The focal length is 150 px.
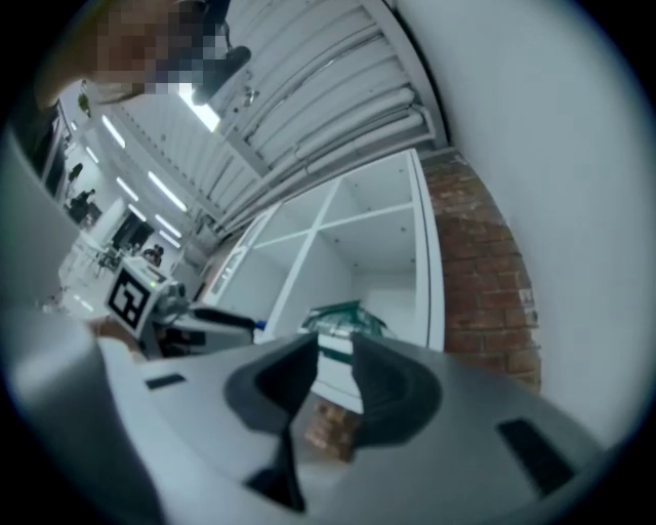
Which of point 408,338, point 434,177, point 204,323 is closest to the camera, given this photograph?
point 204,323

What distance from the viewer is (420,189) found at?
29.6 cm

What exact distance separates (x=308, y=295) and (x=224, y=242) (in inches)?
143.42

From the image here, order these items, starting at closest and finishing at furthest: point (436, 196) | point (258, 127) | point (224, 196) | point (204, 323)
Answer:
point (204, 323) < point (436, 196) < point (258, 127) < point (224, 196)

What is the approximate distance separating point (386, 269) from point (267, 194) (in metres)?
1.665

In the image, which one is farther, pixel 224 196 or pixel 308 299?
pixel 224 196

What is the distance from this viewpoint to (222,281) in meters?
0.689

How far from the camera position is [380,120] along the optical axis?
3.312 feet

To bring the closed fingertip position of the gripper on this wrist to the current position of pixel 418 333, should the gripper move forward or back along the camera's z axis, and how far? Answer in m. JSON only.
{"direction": "forward", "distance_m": 0.050}

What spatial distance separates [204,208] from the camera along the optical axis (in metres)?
2.552

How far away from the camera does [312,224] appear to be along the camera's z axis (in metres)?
0.883

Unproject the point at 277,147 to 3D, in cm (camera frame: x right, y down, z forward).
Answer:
(-61.3, -126.2, 147.3)

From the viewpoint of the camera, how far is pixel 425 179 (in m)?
0.761

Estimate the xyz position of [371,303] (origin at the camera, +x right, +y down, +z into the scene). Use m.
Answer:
(0.126, 0.139, 0.468)

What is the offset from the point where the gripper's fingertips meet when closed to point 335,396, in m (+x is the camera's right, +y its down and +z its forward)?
(0.012, 0.123, 0.053)

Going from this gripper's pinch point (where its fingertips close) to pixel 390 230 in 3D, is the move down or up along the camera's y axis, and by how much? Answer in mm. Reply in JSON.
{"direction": "up", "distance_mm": 120}

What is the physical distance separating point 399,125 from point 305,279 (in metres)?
1.076

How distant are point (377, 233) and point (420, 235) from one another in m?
0.140

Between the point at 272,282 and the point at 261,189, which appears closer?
the point at 272,282

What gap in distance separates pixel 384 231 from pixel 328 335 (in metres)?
0.260

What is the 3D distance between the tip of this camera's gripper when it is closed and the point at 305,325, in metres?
0.189

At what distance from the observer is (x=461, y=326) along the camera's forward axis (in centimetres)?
33.4

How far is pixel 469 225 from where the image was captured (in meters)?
0.475

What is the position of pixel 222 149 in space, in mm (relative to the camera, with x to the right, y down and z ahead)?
(-1480, -1496, 1587)

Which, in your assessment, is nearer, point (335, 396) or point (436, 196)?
point (335, 396)

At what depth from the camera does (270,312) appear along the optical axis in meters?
0.704

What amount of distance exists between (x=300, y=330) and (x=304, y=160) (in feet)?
4.682
